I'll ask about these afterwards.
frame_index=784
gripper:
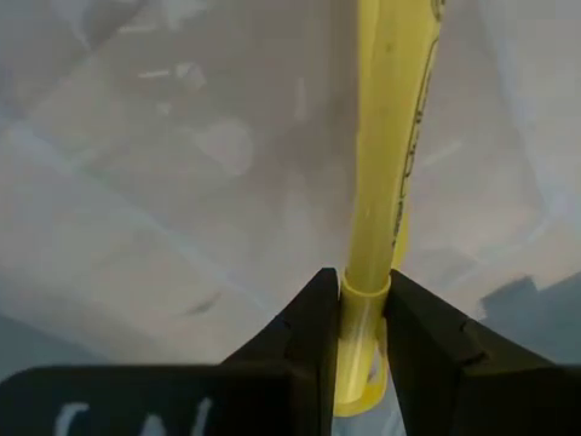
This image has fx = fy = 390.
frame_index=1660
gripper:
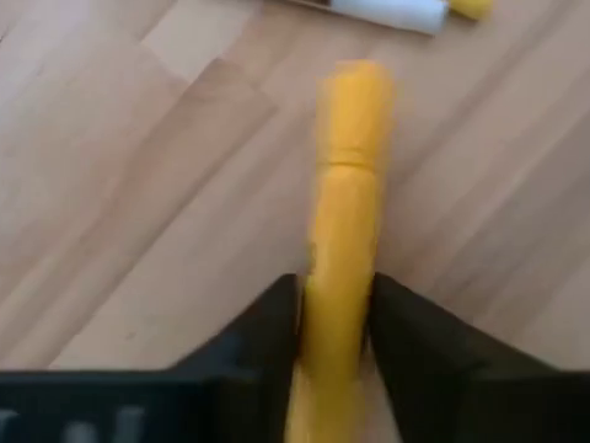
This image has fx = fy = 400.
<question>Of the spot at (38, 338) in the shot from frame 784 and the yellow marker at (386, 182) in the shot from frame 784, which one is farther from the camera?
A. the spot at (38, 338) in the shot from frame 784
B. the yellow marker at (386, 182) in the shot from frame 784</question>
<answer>A</answer>
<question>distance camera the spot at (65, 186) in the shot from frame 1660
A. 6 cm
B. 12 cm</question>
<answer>B</answer>
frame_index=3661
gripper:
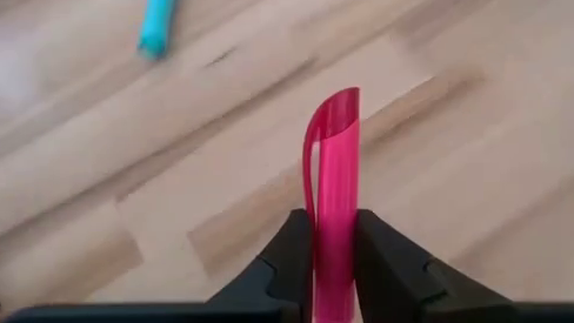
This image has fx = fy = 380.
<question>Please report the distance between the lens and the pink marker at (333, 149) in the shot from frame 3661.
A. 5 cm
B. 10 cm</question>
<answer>B</answer>
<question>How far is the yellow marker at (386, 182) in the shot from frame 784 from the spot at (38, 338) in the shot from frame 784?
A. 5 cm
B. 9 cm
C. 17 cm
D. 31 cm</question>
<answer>C</answer>
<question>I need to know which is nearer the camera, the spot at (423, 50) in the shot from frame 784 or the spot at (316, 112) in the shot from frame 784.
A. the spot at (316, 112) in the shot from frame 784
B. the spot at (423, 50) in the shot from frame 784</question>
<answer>B</answer>
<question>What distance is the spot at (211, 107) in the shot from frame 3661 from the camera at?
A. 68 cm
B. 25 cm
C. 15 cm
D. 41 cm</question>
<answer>B</answer>
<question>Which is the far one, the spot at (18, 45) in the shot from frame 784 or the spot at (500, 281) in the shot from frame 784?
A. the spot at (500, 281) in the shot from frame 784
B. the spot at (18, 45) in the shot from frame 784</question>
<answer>A</answer>
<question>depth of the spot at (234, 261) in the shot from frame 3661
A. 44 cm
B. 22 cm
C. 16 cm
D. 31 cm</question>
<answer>B</answer>
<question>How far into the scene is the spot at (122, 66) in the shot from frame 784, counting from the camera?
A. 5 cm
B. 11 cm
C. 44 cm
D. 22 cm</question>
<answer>B</answer>
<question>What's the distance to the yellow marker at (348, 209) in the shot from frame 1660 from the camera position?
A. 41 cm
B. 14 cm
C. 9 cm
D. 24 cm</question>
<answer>C</answer>
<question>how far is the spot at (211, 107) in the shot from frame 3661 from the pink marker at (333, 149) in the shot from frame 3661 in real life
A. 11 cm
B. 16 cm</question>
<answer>B</answer>
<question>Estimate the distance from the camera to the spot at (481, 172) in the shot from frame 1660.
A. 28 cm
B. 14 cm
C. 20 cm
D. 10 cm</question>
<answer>D</answer>
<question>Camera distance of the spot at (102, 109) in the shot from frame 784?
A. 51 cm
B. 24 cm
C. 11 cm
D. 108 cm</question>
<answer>C</answer>
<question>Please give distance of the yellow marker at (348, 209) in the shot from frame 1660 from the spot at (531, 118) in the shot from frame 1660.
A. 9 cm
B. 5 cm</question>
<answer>B</answer>
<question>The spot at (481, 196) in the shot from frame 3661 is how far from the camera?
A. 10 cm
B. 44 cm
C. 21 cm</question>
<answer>C</answer>
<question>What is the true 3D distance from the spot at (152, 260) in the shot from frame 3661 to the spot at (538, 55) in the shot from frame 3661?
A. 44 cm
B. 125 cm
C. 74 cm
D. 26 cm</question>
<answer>D</answer>
